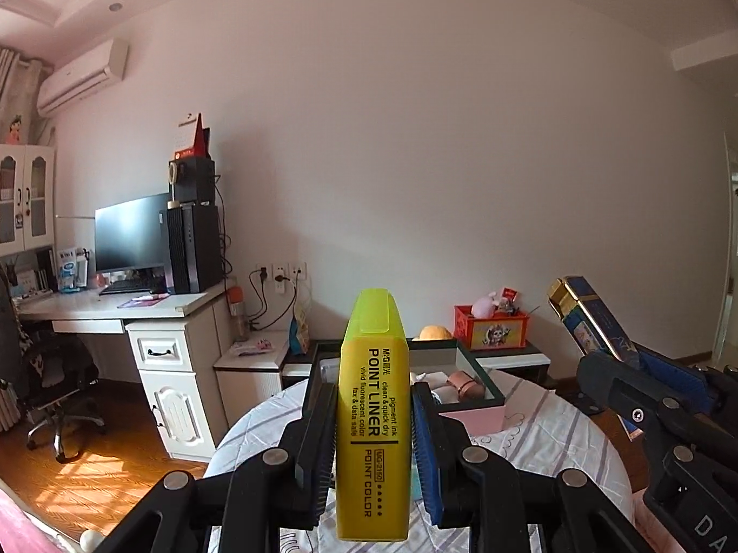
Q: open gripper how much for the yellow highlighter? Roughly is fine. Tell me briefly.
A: That'd be about 24 mm.
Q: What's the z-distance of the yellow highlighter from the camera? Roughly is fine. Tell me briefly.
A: It's 105 mm away.
